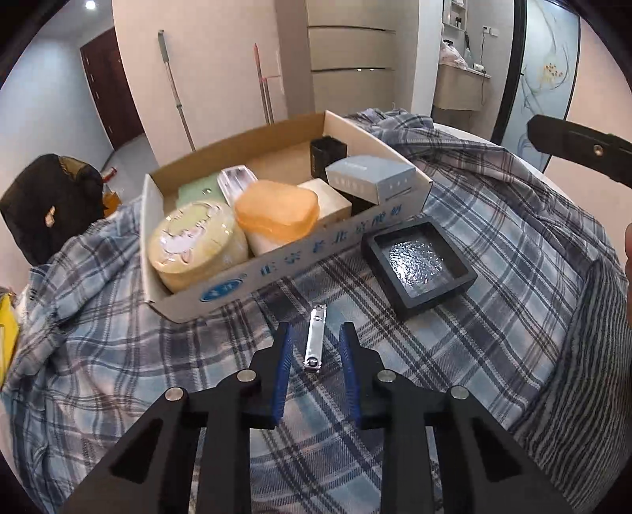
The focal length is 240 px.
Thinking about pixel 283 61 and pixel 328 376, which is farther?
pixel 283 61

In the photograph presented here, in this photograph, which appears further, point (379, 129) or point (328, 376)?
point (379, 129)

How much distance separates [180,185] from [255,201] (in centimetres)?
15.1

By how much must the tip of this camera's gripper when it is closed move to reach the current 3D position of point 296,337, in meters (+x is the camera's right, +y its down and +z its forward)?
(-0.012, 0.012, 0.024)

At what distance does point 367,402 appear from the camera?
0.068m

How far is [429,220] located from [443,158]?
0.489 ft

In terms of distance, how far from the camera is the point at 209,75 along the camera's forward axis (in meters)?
0.992

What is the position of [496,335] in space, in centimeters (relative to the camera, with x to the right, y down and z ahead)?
(13.6, 5.2, 14.0)

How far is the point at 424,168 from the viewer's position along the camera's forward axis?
0.265 meters

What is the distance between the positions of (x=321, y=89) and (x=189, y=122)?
32.45 inches

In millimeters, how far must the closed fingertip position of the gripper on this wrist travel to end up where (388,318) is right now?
58

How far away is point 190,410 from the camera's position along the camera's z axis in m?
0.057

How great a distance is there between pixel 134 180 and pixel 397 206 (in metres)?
2.586

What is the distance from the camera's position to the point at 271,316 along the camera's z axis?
16.4 centimetres

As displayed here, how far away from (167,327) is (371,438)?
162 millimetres

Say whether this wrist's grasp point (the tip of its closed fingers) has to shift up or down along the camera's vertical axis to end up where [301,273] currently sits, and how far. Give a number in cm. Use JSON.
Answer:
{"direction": "up", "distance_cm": 3.0}

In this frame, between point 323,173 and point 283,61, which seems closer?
point 323,173

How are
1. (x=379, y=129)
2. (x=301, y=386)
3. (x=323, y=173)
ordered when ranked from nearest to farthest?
(x=301, y=386) < (x=323, y=173) < (x=379, y=129)

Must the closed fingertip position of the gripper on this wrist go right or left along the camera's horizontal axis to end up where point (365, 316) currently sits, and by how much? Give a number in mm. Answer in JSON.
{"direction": "right", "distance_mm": 34}

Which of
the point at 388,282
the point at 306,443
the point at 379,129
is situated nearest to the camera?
the point at 306,443

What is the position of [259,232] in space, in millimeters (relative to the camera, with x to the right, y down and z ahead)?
(-41, -25, 173)

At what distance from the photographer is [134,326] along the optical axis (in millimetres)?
159

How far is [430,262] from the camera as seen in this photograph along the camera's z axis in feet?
0.601

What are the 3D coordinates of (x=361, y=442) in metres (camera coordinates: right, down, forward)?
(0.026, 0.101, 0.112)

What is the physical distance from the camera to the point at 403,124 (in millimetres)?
302

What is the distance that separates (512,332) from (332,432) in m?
0.154

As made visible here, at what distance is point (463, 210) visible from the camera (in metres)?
0.220
